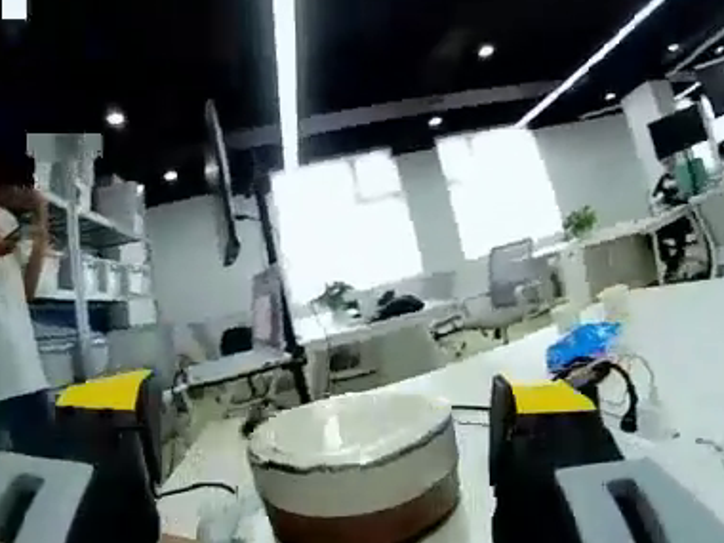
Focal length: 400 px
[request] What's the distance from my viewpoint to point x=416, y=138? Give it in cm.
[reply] From the lens, point x=416, y=138 is about 499.1 centimeters away.
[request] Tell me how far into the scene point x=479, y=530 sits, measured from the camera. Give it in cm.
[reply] The z-distance from the camera to point x=479, y=530 is 30.2 centimeters.
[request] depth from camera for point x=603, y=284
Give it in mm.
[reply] Point x=603, y=284 has a depth from the camera of 3310 millimeters.
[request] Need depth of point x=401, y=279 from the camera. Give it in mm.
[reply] Measured from the camera, point x=401, y=279 is 4669 millimeters away.
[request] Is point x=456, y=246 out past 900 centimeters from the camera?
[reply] no
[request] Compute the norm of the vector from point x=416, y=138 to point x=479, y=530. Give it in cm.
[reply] The distance of point x=416, y=138 from point x=479, y=530 is about 511.5 centimeters.
